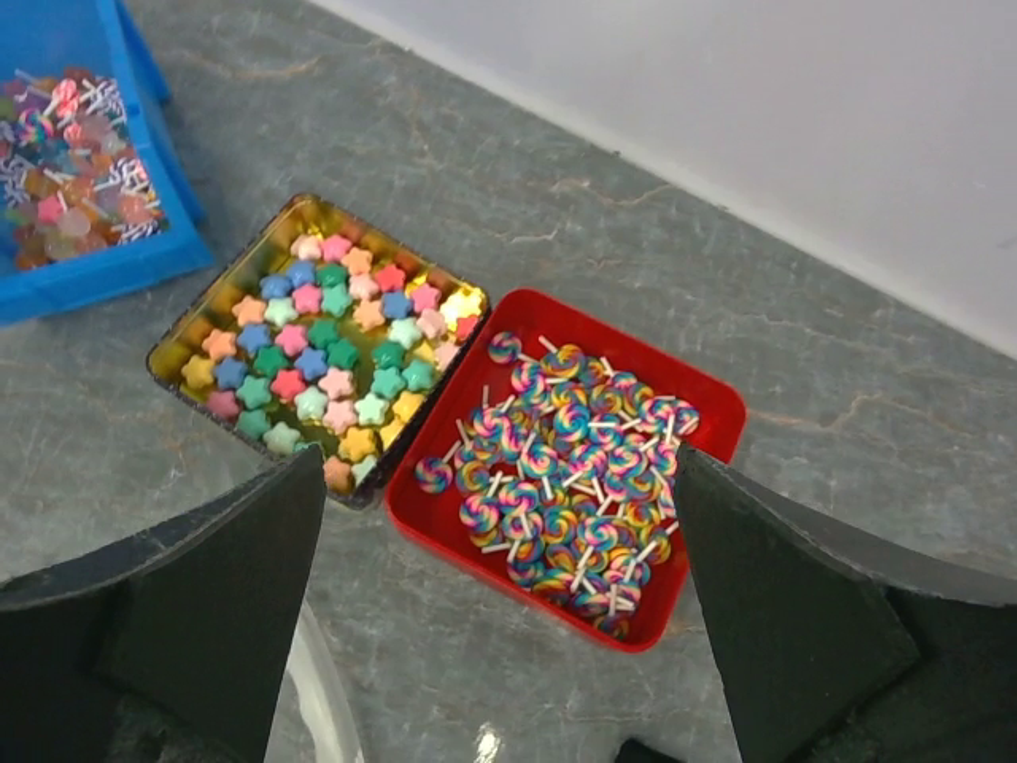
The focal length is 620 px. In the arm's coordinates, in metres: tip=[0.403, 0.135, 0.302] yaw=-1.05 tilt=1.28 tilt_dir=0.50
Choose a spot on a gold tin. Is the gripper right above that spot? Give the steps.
Gold tin: at (309, 213)
Going straight down, the gripper lands at: (468, 589)
Error right in the picture ≈ -0.125 m
Error up in the picture ≈ 0.263 m
Picture right, in the arm's axes = (cos(yaw), sin(yaw)) = (cos(-1.05), sin(-1.05)) = (0.498, -0.867)
Picture up, in the arm's axes = (-sin(yaw), cos(yaw)) = (0.867, 0.498)
Move = error right × picture right + error up × picture up = -0.125 × (0.498, -0.867) + 0.263 × (0.867, 0.498) = (0.166, 0.239) m
Target = tip + move = (0.403, 0.135) + (0.166, 0.239) = (0.569, 0.374) m
Distance to move = √(0.166² + 0.239²) = 0.291 m
Lined up (within 0.02 m)? 0.291 ≥ 0.02, so no
